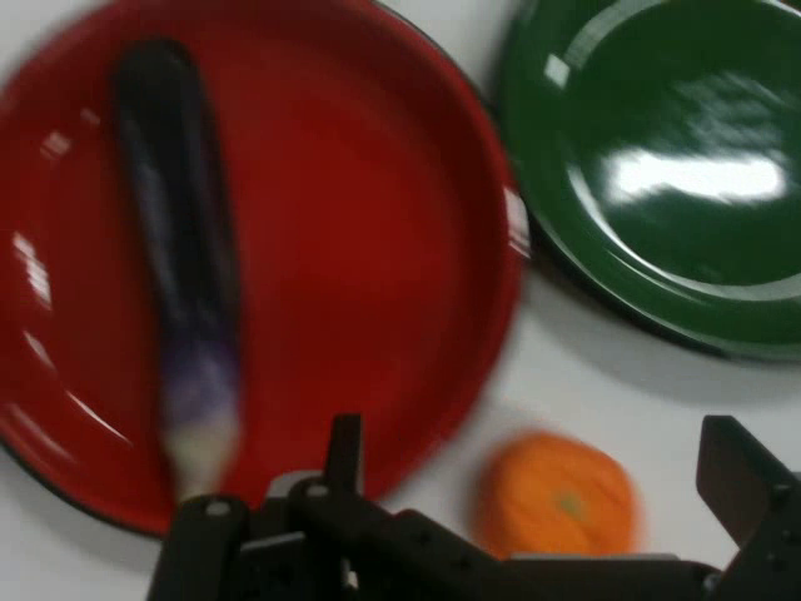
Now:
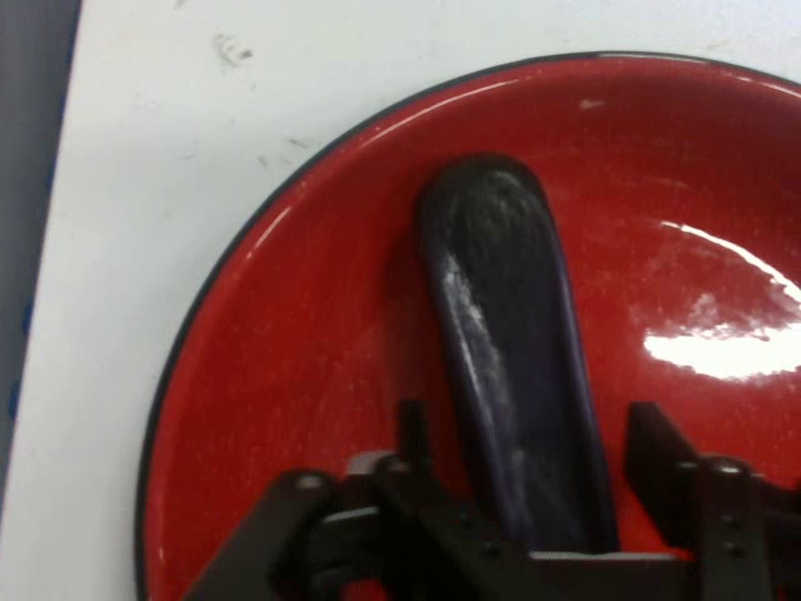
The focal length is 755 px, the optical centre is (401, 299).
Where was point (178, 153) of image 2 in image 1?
out of view
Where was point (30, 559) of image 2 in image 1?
out of view
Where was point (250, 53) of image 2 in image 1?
out of view
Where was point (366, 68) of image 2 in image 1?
out of view
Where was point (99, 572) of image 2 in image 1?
out of view
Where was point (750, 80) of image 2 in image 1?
out of view
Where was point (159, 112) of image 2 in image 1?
out of view
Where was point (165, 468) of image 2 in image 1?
out of view
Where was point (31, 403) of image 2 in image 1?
out of view
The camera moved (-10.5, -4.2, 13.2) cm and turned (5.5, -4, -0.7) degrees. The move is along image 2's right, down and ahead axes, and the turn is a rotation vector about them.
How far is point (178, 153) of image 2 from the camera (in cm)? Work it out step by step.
Same point in image 1: out of view, so can't triangulate
Estimated depth ≈ 26.0 cm
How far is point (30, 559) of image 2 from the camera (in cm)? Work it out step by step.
Same point in image 1: out of view, so can't triangulate
Estimated depth ≈ 22.1 cm
